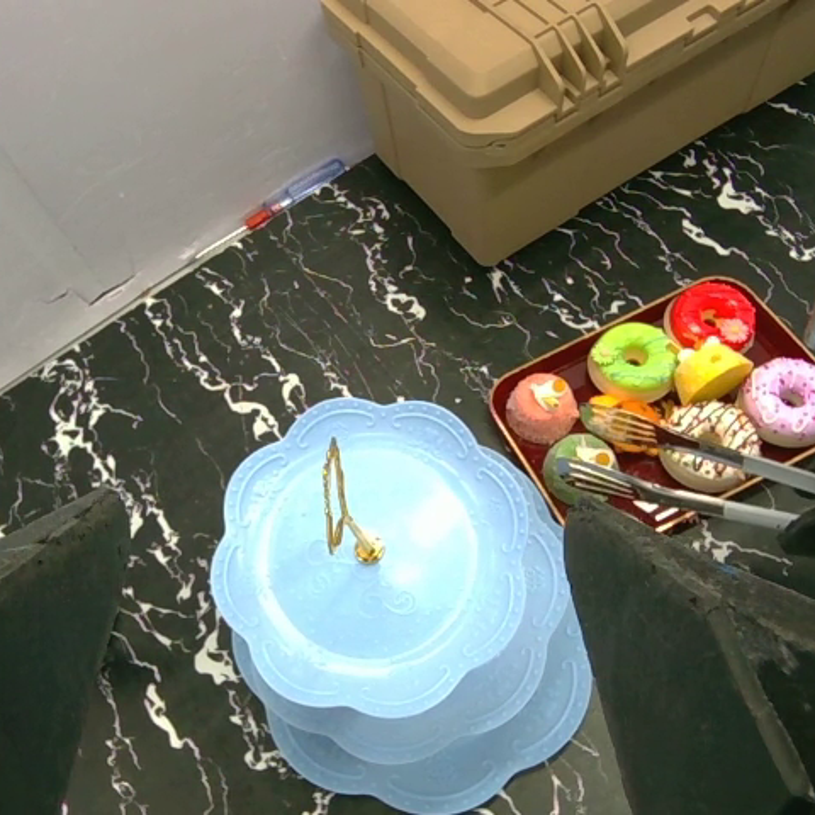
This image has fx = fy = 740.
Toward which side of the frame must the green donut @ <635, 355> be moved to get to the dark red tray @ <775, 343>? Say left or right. right
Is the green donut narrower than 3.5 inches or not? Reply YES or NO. YES
